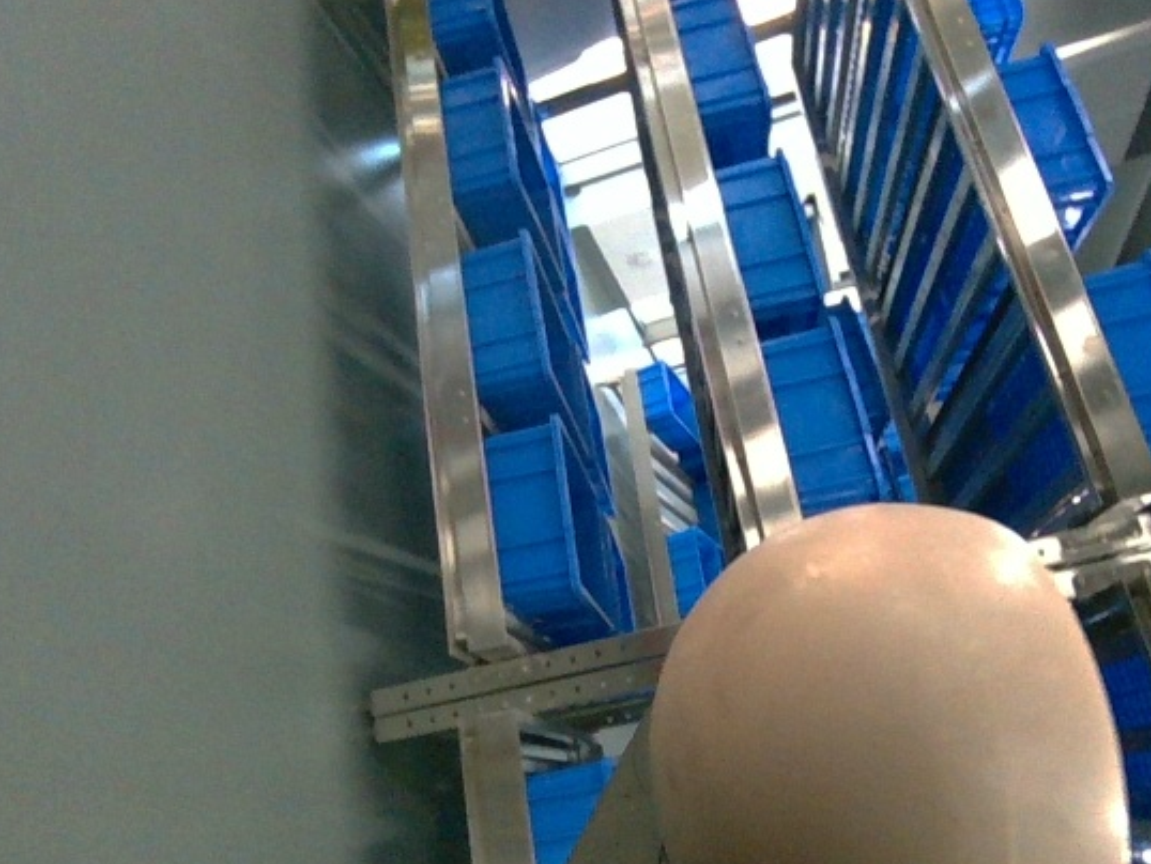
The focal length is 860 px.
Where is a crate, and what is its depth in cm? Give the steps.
Location: (717, 48)
Edge pixels: (693, 84), (757, 67)
Span in pixels = sqrt((757 - 693)^2 + (84 - 67)^2) = 66 px
True span ≈ 13.7 cm
Distance = focal length * true span / span in pixels = 860 * 13.7 / 66 = 178.5 cm
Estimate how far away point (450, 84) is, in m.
2.017
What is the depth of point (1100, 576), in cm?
140.0
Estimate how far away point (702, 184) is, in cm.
170.3
